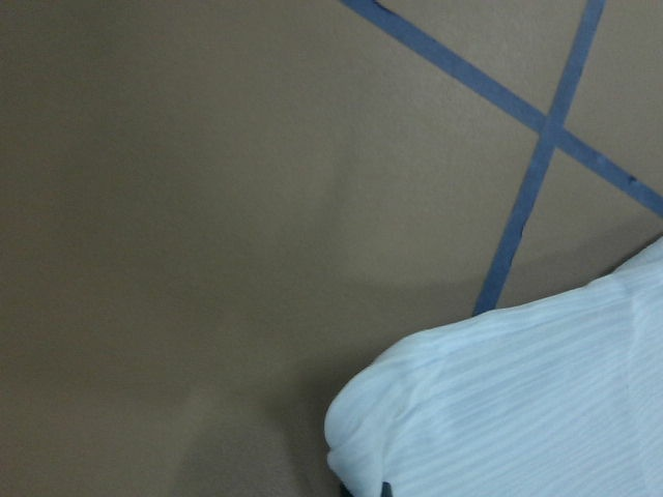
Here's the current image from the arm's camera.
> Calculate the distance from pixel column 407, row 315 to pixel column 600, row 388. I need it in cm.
10.0 cm.
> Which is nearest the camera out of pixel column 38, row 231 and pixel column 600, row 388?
Pixel column 38, row 231.
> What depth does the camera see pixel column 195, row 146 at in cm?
17.5 cm.
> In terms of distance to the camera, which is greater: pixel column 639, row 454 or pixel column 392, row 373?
Pixel column 639, row 454.
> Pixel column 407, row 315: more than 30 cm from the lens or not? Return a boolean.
False
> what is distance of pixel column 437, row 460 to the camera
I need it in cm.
19.2 cm.
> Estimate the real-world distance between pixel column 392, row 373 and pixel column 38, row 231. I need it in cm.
12.9 cm.
